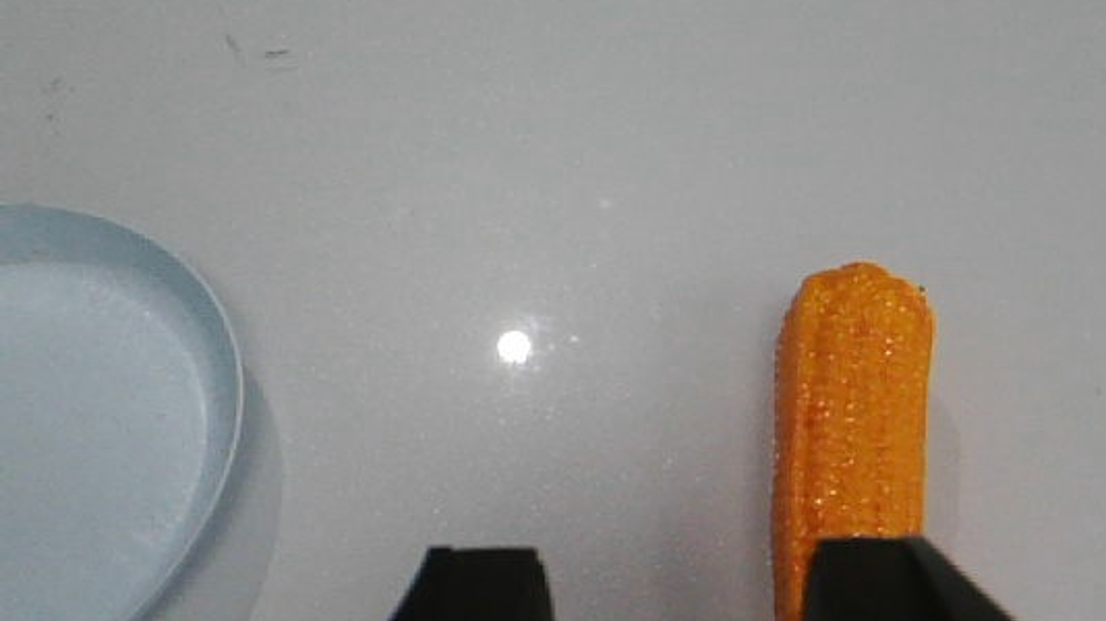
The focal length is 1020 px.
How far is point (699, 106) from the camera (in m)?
0.399
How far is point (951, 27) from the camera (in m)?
0.415
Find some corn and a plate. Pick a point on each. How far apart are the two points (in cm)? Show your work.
Corn: at (858, 330), depth ~ 29.6 cm
Plate: at (121, 388), depth ~ 34.2 cm
Offset across the image ~ 23.7 cm
Depth offset = 34.2 - 29.6 = 4.6 cm
Total distance = sqrt(offset across the image**2 + depth offset**2) = sqrt(23.7**2 + 4.6**2) = 24.1 cm
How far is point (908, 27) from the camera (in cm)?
41.6
